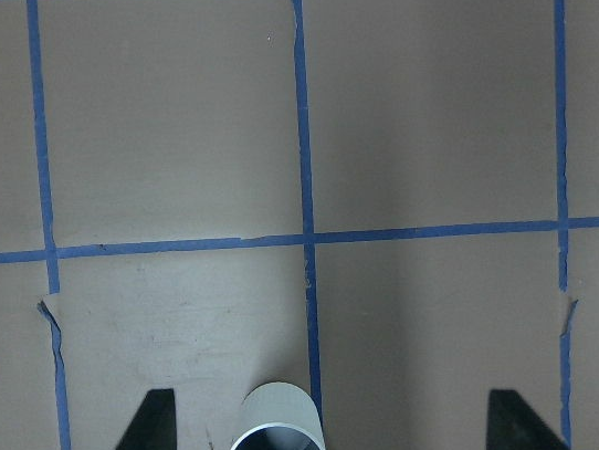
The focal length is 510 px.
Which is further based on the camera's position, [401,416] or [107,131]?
[401,416]

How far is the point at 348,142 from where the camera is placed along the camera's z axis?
0.472 meters

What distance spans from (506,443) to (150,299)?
0.392 meters

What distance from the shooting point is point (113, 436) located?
0.484 m

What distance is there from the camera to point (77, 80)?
0.459m

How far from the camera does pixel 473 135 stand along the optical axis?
1.562 ft

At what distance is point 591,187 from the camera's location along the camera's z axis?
484mm

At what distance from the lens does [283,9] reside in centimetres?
46.1

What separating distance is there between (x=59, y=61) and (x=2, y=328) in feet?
0.829

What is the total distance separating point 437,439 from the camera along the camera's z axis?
496 mm

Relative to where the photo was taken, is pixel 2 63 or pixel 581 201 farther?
pixel 581 201

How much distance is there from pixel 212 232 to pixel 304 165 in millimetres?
105

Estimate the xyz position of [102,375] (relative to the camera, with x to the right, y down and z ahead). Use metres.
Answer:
(-0.185, 0.141, 0.480)

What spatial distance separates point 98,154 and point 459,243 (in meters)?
0.343

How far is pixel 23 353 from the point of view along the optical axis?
475mm

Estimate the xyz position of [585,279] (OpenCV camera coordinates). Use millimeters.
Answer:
(270, 51, 490)

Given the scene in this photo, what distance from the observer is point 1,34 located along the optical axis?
453mm

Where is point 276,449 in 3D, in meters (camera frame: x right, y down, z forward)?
(-0.021, 0.211, 0.485)

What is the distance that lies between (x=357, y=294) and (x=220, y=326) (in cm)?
13.2

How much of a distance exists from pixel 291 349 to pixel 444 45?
0.315 metres
